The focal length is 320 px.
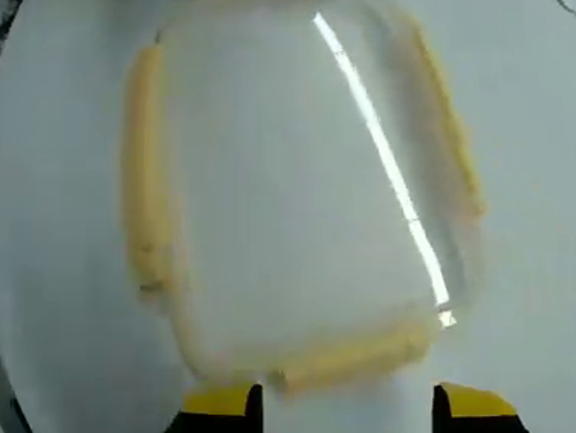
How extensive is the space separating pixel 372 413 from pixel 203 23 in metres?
0.224

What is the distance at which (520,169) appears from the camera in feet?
0.510

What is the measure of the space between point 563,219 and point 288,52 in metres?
0.197

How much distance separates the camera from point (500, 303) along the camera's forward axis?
137 mm

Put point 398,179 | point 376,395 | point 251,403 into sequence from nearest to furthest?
point 251,403 < point 376,395 < point 398,179

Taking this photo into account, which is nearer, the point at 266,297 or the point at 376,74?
the point at 266,297

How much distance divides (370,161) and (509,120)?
0.349 ft

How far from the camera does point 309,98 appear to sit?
153mm

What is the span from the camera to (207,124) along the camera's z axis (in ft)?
0.482

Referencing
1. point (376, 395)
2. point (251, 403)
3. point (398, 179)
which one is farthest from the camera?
point (398, 179)

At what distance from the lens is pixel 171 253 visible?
133 millimetres

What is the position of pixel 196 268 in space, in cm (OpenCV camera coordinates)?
(-4.0, 2.1, 13.3)

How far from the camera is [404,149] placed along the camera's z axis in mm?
151

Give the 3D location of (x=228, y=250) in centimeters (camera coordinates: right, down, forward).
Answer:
(-2.6, 1.4, 13.5)

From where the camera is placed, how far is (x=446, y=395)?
0.081 meters

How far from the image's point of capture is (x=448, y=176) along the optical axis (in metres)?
0.150

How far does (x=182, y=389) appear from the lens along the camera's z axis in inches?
4.76

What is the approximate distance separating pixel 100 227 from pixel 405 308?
147mm

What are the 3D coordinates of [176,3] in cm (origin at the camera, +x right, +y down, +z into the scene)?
(-7.7, -13.5, 16.4)

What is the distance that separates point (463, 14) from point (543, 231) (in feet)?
0.559

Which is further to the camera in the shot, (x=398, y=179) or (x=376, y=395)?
(x=398, y=179)

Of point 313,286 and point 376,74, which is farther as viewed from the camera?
point 376,74

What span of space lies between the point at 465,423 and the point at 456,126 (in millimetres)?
150
